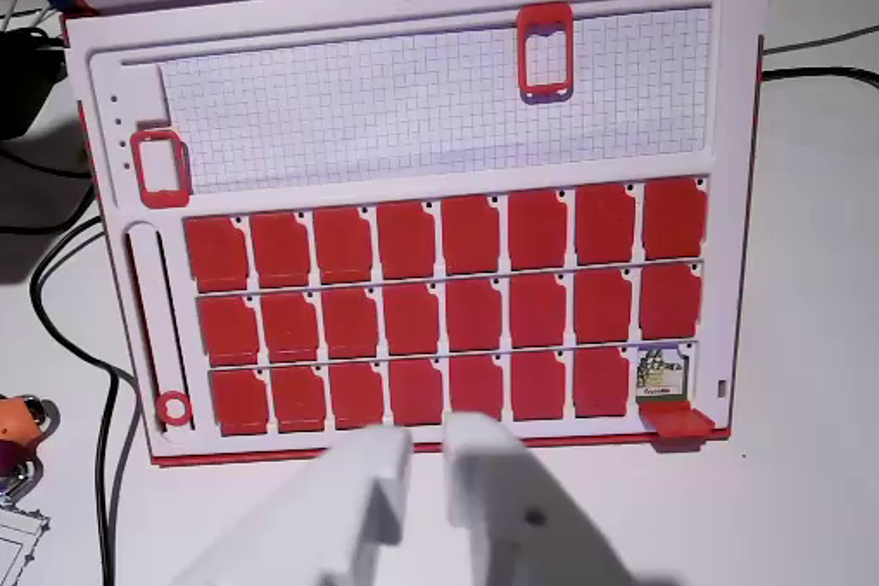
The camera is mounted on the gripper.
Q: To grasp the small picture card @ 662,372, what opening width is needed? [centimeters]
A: 2.4cm
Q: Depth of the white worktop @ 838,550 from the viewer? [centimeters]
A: 28.3cm
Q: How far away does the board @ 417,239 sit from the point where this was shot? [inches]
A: 11.4in
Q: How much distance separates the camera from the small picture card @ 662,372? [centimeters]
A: 30.3cm
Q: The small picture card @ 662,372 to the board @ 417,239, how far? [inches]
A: 5.6in
